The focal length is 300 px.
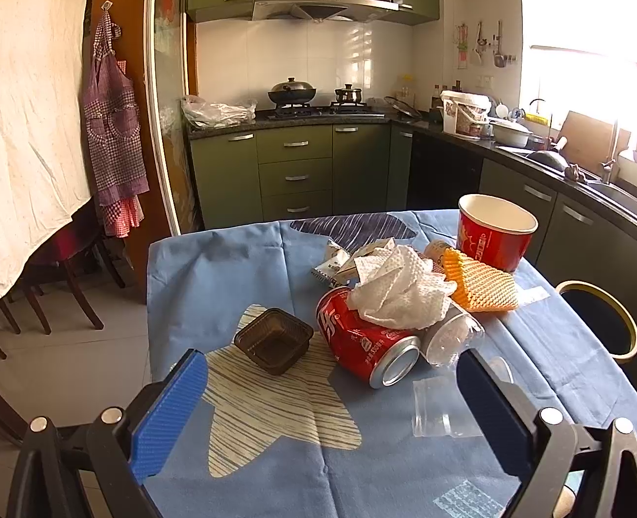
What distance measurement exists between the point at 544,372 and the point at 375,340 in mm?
227

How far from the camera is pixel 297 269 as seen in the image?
18.35 inches

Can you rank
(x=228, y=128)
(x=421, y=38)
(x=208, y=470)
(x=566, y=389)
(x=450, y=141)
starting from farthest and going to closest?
(x=421, y=38) → (x=228, y=128) → (x=450, y=141) → (x=566, y=389) → (x=208, y=470)

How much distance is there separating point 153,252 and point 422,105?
7.592ft

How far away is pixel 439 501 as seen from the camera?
0.570ft

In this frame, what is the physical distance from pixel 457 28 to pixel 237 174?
188.7 cm

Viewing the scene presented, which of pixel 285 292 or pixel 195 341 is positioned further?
pixel 285 292

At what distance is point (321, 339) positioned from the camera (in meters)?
0.35

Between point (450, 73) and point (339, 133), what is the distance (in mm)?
1004

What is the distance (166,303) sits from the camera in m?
0.41

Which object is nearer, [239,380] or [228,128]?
[239,380]

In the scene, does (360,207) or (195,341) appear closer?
(195,341)

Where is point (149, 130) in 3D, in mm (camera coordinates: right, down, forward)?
(-694, -526, 1011)

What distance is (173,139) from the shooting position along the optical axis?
4.343 feet

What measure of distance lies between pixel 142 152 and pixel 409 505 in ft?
4.47

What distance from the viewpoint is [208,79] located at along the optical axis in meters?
1.84

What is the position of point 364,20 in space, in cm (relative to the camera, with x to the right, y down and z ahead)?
(33.3, -186.4, 178.3)

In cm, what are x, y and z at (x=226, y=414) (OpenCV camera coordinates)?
(-9.2, 15.2, 25.9)

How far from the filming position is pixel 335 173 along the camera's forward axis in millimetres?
1916

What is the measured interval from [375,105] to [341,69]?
40.0cm

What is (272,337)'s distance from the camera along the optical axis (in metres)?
0.35

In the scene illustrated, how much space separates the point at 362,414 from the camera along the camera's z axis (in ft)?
0.85

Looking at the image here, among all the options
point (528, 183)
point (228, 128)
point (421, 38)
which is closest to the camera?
point (528, 183)
